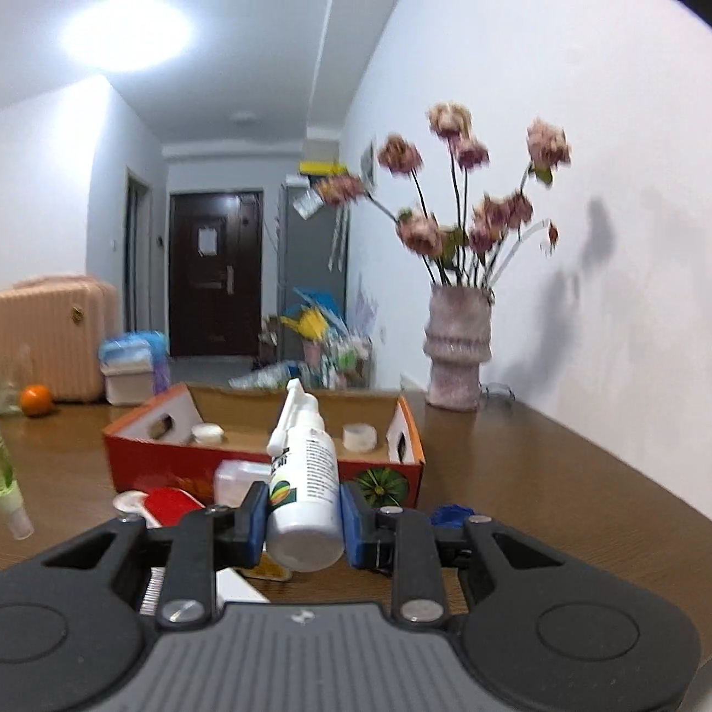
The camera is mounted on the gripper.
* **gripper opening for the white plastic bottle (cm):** 2.4
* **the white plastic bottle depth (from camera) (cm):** 11.7
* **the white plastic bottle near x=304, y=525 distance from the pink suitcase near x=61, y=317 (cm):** 74.3
